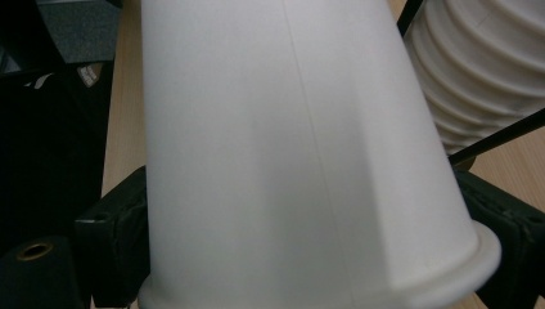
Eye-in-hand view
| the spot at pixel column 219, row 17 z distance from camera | 6 centimetres |
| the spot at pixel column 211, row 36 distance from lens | 6 centimetres |
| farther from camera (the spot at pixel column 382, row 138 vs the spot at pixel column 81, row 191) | The spot at pixel column 81, row 191 |
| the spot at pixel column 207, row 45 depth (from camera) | 6 centimetres |
